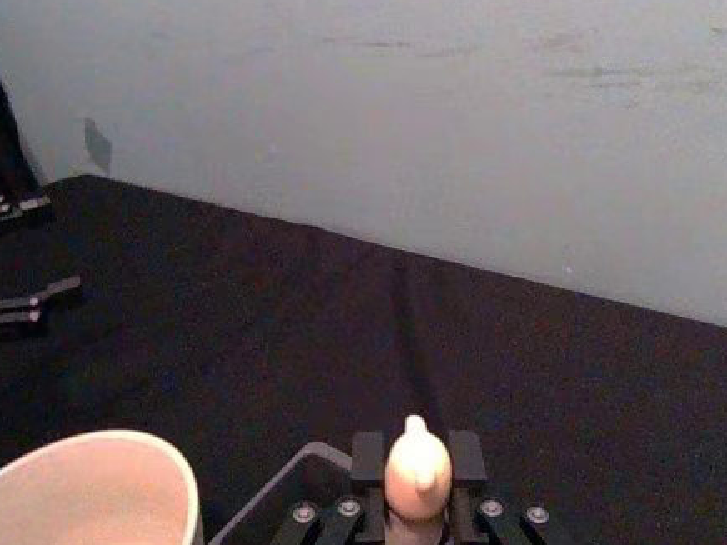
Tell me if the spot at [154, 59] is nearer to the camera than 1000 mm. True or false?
true
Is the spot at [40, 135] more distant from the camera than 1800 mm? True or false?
false
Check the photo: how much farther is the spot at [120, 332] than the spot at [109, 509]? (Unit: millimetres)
Approximately 201 mm.
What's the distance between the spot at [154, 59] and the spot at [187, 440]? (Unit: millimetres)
About 409 mm.
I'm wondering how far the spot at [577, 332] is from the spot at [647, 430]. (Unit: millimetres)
About 90 mm apart.
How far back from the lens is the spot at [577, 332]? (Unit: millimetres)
That's 428 mm.
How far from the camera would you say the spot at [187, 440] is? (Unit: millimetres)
415 mm from the camera.
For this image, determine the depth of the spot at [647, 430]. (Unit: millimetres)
Looks like 353 mm.
